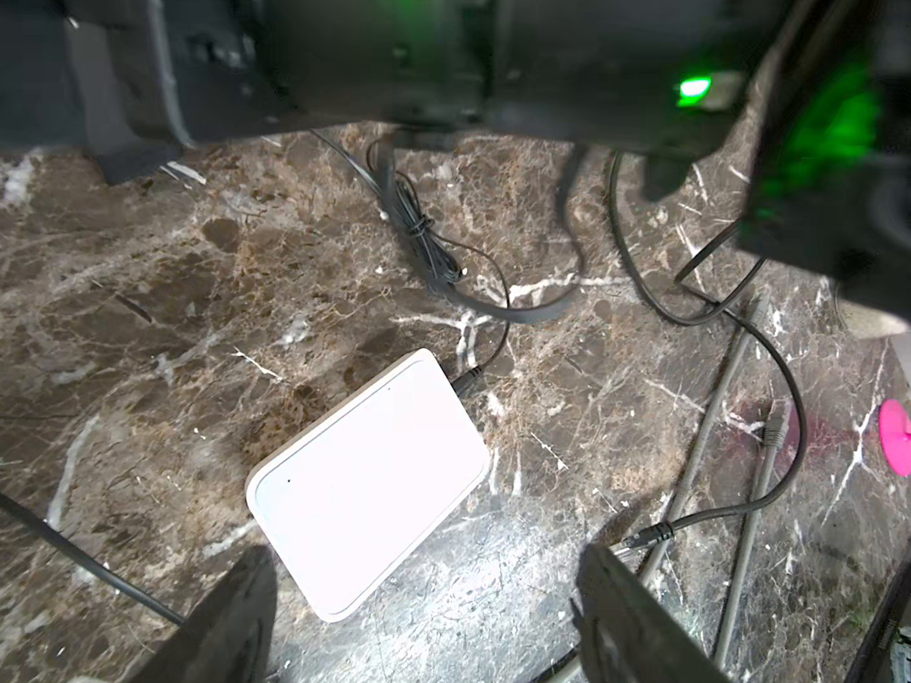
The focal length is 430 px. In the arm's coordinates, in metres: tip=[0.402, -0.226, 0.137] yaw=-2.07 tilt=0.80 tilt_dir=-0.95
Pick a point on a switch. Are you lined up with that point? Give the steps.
Switch: at (368, 485)
Spot straight below the gripper: (321, 505)
Error right in the picture ≈ 0.020 m
Error up in the picture ≈ 0.007 m
Picture right, in the arm's axes = (cos(yaw), sin(yaw)) = (cos(-2.07), sin(-2.07)) = (-0.479, -0.878)
Picture up, in the arm's axes = (-sin(yaw), cos(yaw)) = (0.878, -0.479)
Move = error right × picture right + error up × picture up = 0.020 × (-0.479, -0.878) + 0.007 × (0.878, -0.479) = (-0.003, -0.021) m
Target = tip + move = (0.402, -0.226) + (-0.003, -0.021) = (0.399, -0.247) m
Distance to move = √((-0.003)² + (-0.021)²) = 0.021 m
Lined up (within 0.02 m)? 0.021 ≥ 0.02, so no
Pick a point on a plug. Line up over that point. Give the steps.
Plug: at (466, 382)
Spot straight below the gripper: (321, 505)
Error right in the picture ≈ 0.080 m
Error up in the picture ≈ 0.054 m
Picture right, in the arm's axes = (cos(yaw), sin(yaw)) = (cos(-2.07), sin(-2.07)) = (-0.479, -0.878)
Picture up, in the arm's axes = (-sin(yaw), cos(yaw)) = (0.878, -0.479)
Move = error right × picture right + error up × picture up = 0.080 × (-0.479, -0.878) + 0.054 × (0.878, -0.479) = (0.009, -0.096) m
Target = tip + move = (0.402, -0.226) + (0.009, -0.096) = (0.411, -0.322) m
Distance to move = √(0.009² + (-0.096)²) = 0.096 m
Already lined up (within 0.02 m)? 0.096 ≥ 0.02, so no
